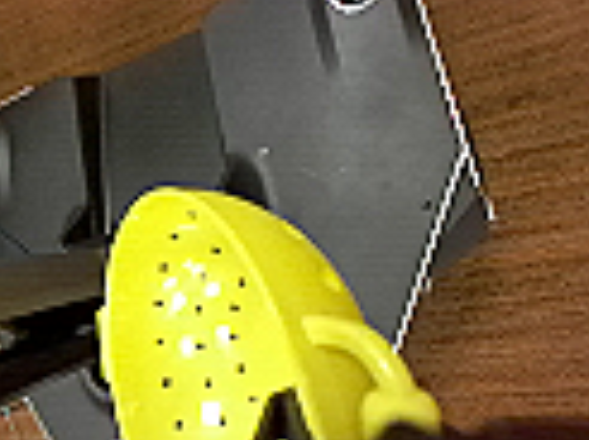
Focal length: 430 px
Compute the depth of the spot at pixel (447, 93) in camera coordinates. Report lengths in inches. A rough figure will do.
The spot at pixel (447, 93) sits 16in from the camera.
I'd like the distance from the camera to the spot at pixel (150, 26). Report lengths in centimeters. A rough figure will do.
Measured from the camera, the spot at pixel (150, 26) is 80cm away.
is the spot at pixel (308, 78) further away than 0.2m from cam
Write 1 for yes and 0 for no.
1
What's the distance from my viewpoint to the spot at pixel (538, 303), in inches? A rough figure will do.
In this image, the depth of the spot at pixel (538, 303) is roughly 25in.
